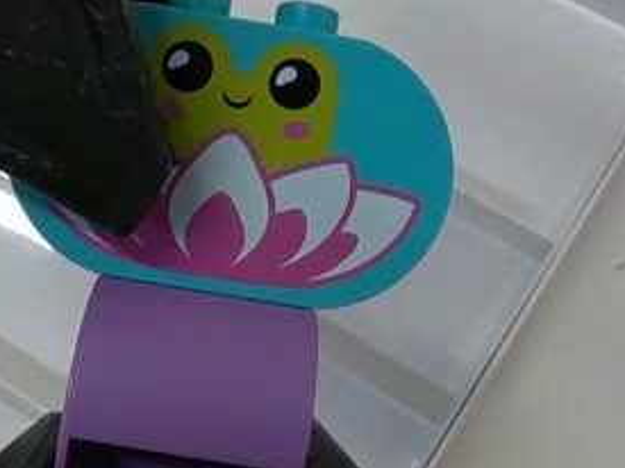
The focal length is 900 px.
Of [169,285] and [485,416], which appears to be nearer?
[169,285]

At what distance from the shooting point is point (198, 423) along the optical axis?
112mm

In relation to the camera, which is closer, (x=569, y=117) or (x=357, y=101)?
(x=357, y=101)

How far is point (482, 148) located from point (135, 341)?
0.905 feet

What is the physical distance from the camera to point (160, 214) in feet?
0.41

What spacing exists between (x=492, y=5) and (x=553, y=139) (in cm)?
6.3

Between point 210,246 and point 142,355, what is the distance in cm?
1.9

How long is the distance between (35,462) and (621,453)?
0.29 m

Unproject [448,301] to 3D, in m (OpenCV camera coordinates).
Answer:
(0.053, 0.027, 0.360)

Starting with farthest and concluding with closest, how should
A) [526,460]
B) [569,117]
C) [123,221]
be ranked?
[569,117]
[526,460]
[123,221]

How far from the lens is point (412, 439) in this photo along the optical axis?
34.7 cm

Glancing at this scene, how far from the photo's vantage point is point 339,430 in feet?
1.15

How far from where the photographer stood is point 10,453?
117 millimetres

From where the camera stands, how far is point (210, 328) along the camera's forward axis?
12.1 cm

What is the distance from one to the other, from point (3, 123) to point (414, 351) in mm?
266

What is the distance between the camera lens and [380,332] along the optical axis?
358 millimetres

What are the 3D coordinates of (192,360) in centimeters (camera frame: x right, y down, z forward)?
(-1.6, 1.7, 11.7)

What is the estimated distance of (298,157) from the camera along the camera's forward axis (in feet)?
0.41

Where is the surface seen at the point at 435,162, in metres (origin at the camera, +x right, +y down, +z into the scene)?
(0.017, -0.010, 0.128)

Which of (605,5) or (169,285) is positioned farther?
(605,5)

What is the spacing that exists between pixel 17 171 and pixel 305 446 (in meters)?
0.05

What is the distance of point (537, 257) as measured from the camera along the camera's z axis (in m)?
0.36

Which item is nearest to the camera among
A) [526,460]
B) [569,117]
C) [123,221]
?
[123,221]
